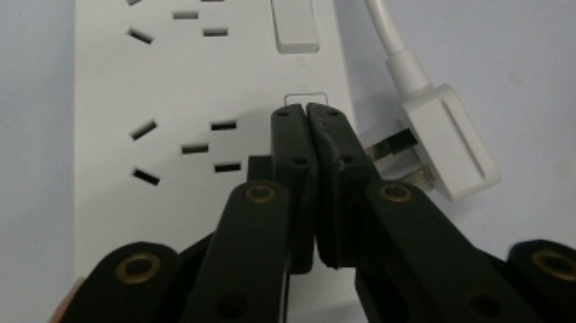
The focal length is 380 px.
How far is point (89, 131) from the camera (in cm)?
10.8
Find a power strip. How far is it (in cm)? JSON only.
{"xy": [209, 39], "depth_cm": 12.0}
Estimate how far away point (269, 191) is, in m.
0.071
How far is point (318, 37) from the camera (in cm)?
12.2
